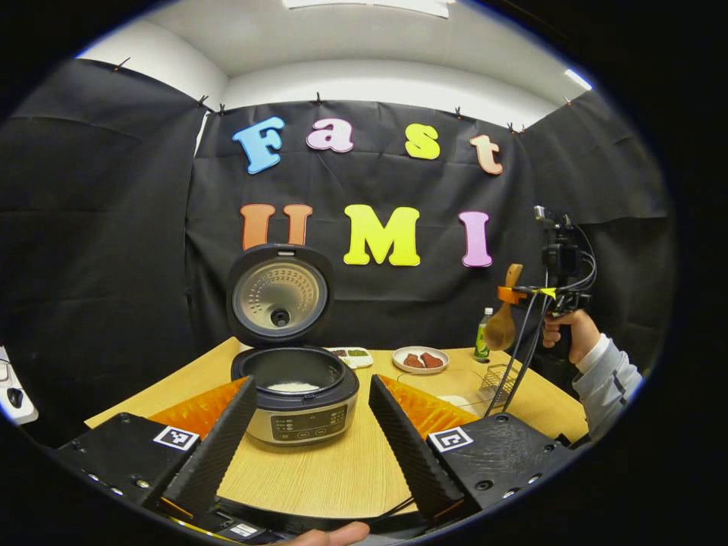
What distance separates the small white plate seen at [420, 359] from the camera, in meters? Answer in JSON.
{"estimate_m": 0.753}
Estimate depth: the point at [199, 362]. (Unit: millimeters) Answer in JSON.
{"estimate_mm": 567}
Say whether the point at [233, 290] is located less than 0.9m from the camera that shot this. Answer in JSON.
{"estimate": true}
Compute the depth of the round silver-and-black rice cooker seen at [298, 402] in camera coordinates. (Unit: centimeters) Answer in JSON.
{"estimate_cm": 30.7}
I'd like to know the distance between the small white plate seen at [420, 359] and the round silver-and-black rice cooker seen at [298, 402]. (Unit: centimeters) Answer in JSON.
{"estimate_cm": 54.2}
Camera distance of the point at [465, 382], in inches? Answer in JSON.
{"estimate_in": 23.5}
